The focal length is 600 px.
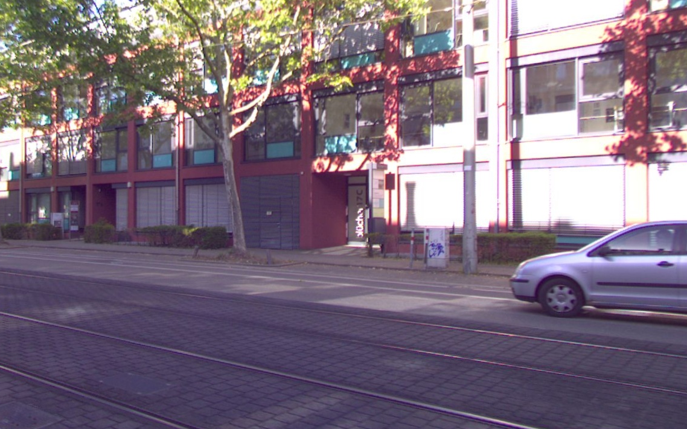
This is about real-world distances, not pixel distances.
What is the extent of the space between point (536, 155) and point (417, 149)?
386cm

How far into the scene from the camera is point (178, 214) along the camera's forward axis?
92.1 ft

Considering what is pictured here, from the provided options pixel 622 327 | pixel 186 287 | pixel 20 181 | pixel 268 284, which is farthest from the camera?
pixel 20 181

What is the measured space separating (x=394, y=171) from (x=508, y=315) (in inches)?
509

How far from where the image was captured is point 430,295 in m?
12.2

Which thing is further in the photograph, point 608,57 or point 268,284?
point 608,57

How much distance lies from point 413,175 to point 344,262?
4.49 meters

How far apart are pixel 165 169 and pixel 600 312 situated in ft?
77.0

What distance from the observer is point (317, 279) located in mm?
15092

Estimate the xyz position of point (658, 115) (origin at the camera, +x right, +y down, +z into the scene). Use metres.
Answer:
(8.82, -2.76, 18.86)

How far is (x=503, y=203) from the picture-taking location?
20.2 m

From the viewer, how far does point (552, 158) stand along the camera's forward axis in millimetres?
19651

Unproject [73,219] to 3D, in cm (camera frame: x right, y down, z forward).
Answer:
(-1474, 28, 3119)

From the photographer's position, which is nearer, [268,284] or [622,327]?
[622,327]

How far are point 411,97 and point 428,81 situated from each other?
3.67 m

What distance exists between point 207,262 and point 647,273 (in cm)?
1369

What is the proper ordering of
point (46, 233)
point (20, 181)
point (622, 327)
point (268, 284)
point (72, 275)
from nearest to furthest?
point (622, 327) < point (268, 284) < point (72, 275) < point (46, 233) < point (20, 181)

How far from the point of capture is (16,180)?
121 ft

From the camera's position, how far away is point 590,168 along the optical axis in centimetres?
1906

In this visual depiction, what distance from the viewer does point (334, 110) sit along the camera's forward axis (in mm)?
25570

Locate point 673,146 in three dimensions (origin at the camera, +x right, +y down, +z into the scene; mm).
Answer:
(8701, -1785, 17856)

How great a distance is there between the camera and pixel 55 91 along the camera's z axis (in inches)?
1099

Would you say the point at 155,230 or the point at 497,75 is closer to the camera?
the point at 497,75
